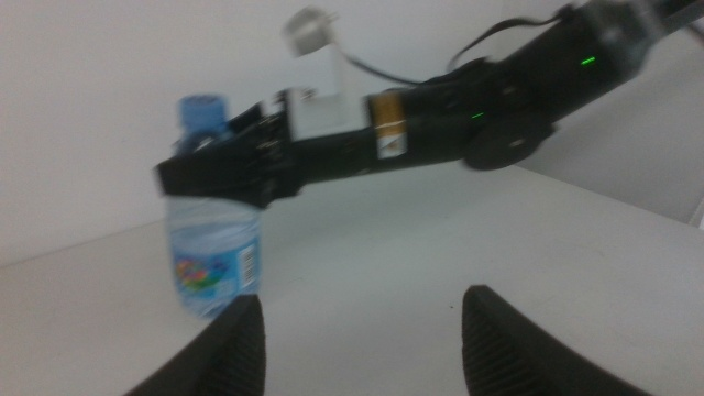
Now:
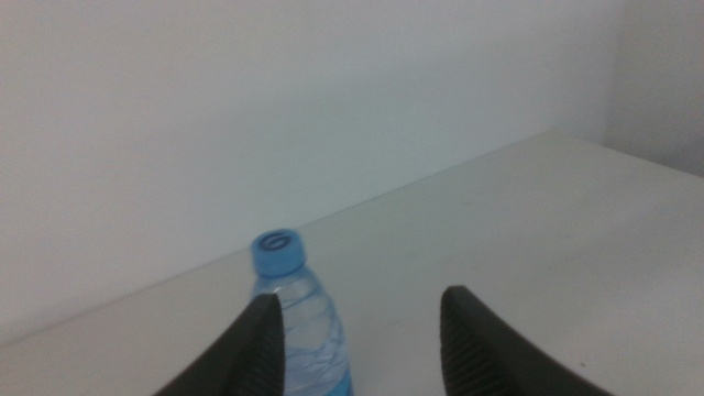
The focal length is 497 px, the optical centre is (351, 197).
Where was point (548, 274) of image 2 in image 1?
[424, 246]
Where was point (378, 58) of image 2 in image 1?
[287, 56]
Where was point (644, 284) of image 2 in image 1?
[498, 253]
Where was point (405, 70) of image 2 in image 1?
[310, 70]
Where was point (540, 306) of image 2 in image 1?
[416, 269]
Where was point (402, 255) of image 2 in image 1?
[301, 232]
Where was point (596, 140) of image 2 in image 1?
hidden
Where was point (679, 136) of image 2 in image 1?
[537, 152]
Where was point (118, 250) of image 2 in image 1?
[17, 212]
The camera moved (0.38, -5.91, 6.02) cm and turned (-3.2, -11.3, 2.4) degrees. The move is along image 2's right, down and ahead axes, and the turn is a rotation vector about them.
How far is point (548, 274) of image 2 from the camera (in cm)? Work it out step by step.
In image 1: (424, 246)
Lens distortion: small
Without the rotation = (424, 246) rotated by (3.2, 11.3, -2.4) degrees = (530, 214)
Disparity in y = 214 - 274 = -60 px
Pixels from centre = 214 - 197 = 17 px
Depth = (focal length × move down - pixels from centre × move ahead) / disparity = (497 × (-5.91) - 17 × 6.02) / (-60) = (-2937.27 - 102.34) / (-60) = -3039.61 / (-60) = 50.7 cm
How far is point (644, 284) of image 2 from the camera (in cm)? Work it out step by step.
In image 1: (498, 253)
Lens distortion: small
Without the rotation = (498, 253) rotated by (3.2, 11.3, -2.4) degrees = (614, 220)
Disparity in y = 220 - 284 = -64 px
Pixels from centre = 220 - 197 = 23 px
Depth = (focal length × move down - pixels from centre × move ahead) / disparity = (497 × (-5.91) - 23 × 6.02) / (-64) = (-2937.27 - 138.46) / (-64) = -3075.73 / (-64) = 48.1 cm
